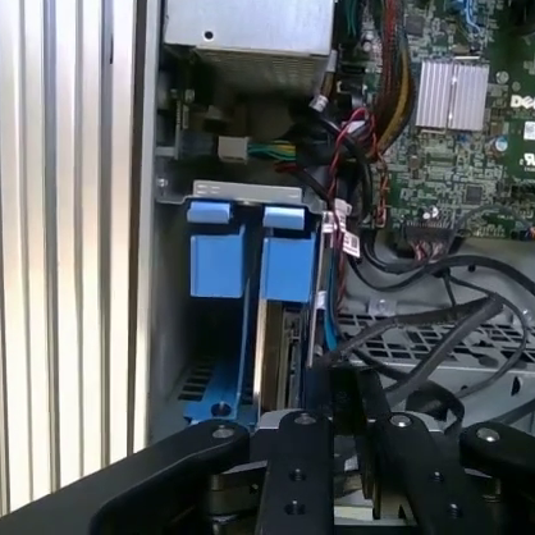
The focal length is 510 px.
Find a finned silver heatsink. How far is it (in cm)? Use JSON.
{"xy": [452, 92], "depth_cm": 32.5}
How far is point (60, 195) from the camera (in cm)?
36.4
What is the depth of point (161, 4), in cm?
18.7
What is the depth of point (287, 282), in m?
0.21
